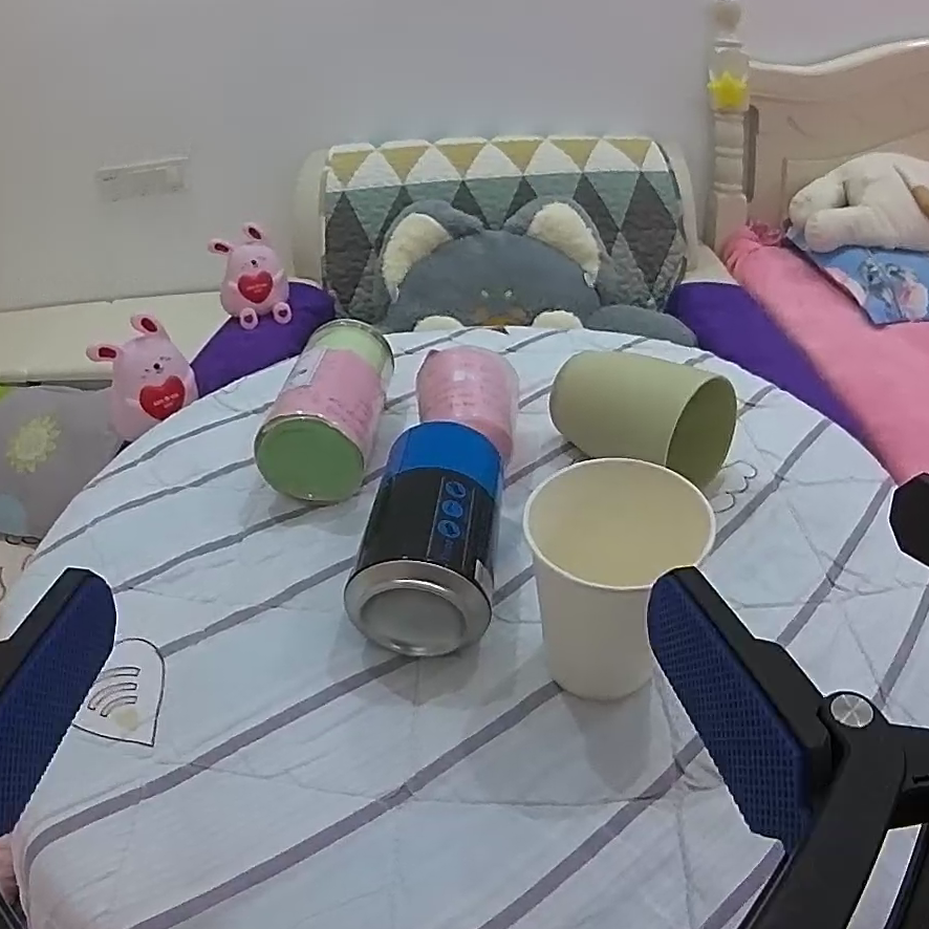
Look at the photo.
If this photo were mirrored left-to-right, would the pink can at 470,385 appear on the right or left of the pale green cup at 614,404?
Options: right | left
right
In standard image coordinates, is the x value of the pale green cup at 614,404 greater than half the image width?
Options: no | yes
yes
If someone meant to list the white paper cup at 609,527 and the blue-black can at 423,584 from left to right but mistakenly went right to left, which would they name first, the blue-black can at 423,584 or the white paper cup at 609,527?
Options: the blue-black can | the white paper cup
the white paper cup
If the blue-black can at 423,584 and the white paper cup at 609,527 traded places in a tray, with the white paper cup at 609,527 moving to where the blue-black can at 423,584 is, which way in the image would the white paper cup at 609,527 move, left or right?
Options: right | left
left
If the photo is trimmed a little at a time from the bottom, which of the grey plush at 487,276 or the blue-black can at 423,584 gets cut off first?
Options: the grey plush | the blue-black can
the blue-black can
